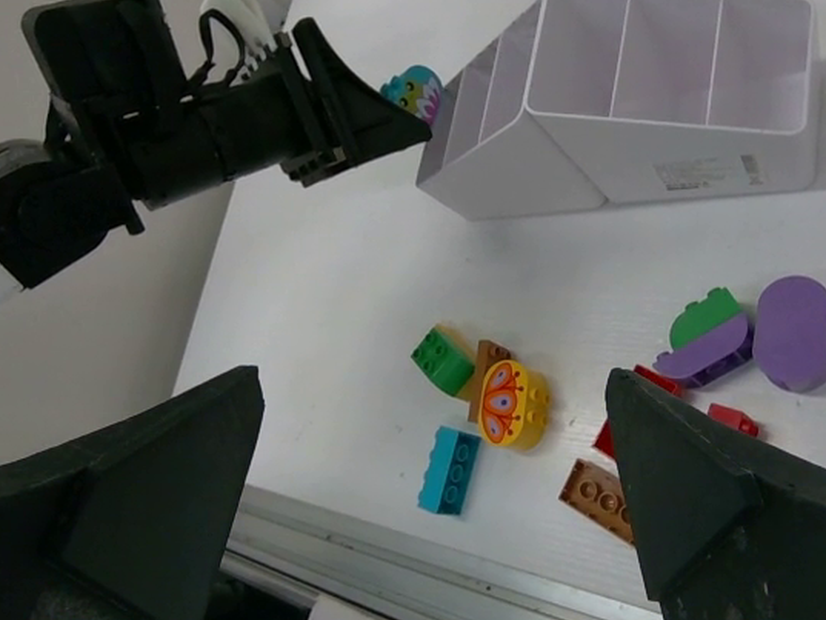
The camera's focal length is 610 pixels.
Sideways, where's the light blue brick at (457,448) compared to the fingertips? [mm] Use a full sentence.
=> The left-right offset of the light blue brick at (457,448) with respect to the end effector is 7 millimeters right.
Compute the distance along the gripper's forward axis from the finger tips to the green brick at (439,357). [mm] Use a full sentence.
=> Along the tool axis, the green brick at (439,357) sits beyond the tool tip by 195 millimeters.
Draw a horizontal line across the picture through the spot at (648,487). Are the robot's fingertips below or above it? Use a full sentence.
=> In the picture, the robot's fingertips are above the spot at (648,487).
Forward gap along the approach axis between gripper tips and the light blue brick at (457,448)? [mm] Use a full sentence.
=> The axial distance from the jaws to the light blue brick at (457,448) is 132 millimeters.
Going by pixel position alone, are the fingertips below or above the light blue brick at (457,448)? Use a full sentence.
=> In the photo, the fingertips are above the light blue brick at (457,448).
